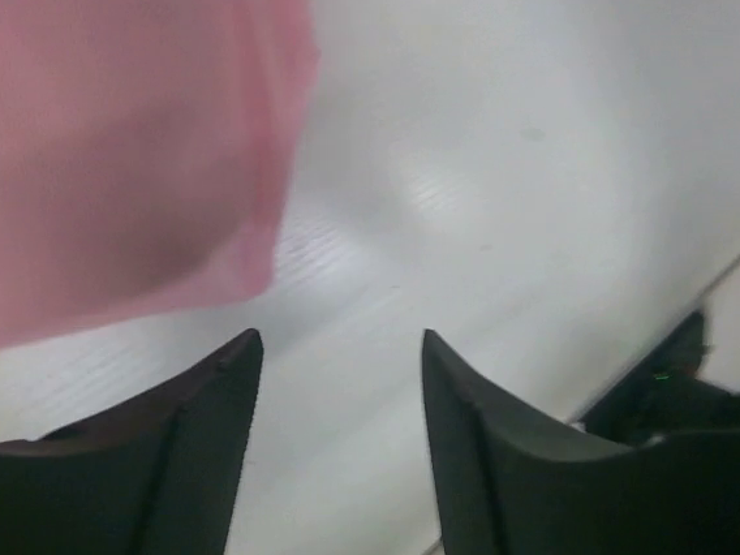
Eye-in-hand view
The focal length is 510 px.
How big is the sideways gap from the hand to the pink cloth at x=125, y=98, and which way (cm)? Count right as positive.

-7.5

